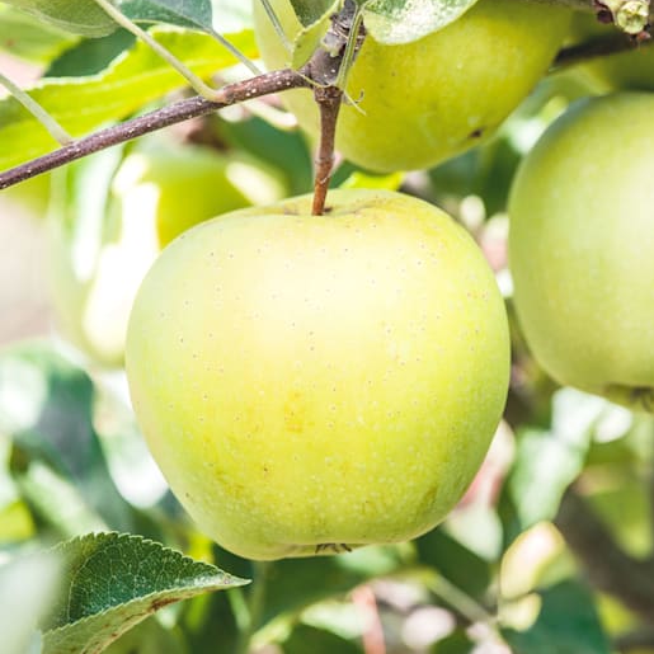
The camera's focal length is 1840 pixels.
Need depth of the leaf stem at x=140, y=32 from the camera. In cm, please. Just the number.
36.8
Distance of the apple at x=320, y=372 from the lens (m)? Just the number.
0.369
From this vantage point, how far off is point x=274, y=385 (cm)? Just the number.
37.0
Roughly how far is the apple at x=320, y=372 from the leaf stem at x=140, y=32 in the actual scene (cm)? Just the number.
7.7
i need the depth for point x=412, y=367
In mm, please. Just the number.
374
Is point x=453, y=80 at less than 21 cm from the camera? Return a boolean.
false
